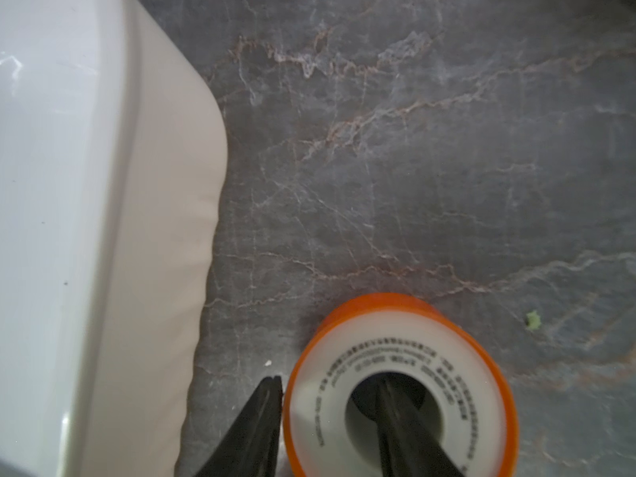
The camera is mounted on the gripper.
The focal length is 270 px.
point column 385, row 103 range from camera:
4.2 in.
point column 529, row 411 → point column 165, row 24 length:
8.4 in.
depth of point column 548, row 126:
3.8 in.
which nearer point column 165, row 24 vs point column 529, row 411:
Point column 529, row 411.
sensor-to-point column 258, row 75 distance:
4.5 in.
